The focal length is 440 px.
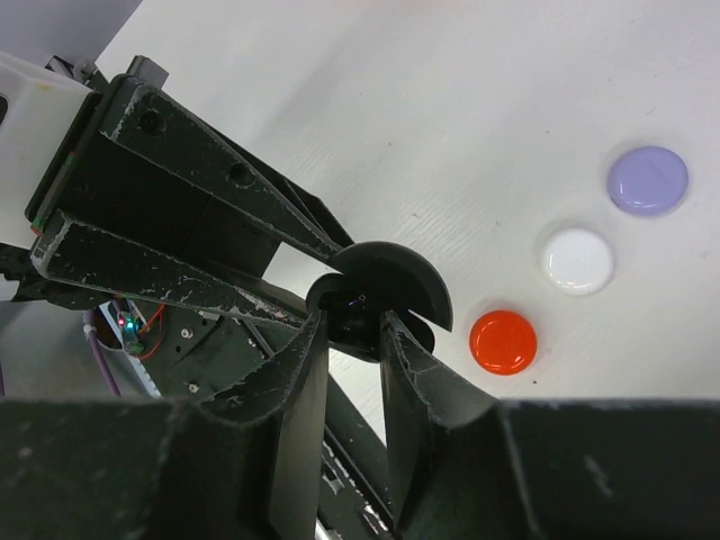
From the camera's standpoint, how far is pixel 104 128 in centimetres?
13.6

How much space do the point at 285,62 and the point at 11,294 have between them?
0.30 metres

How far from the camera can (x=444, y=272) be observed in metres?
0.36

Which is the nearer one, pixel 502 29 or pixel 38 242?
pixel 38 242

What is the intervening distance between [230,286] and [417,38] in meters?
0.32

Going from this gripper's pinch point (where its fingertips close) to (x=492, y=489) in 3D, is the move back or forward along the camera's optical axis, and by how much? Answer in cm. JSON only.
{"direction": "back", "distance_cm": 11.5}

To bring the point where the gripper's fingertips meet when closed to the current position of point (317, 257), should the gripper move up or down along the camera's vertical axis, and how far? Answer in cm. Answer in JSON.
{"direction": "up", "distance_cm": 2.2}

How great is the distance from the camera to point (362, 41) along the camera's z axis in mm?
400

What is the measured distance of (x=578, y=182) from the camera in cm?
33.2

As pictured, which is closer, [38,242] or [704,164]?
[38,242]

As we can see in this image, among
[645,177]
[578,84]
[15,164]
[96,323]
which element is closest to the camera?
[15,164]

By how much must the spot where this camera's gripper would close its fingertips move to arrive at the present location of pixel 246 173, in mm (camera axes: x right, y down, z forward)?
(-38, -51, 6)

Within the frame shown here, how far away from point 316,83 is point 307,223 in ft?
0.98

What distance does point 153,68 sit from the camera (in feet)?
0.48

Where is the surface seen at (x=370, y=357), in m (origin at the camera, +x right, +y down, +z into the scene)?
(0.004, 0.032, 0.167)

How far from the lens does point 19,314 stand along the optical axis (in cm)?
51.6

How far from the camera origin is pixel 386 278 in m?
0.14

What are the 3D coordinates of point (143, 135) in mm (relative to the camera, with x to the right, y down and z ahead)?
(-68, -43, 137)

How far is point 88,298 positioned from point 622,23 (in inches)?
18.47

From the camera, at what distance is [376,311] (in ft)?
0.48

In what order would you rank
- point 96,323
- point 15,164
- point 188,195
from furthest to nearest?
point 96,323 → point 188,195 → point 15,164

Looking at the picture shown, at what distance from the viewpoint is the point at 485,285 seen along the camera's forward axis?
348 mm

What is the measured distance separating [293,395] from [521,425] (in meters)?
0.05

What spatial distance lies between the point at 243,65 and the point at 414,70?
179 mm

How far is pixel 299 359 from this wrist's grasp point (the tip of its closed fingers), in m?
0.05

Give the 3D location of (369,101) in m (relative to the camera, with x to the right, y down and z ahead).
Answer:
(0.009, -0.152, 0.393)

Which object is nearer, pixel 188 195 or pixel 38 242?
pixel 38 242
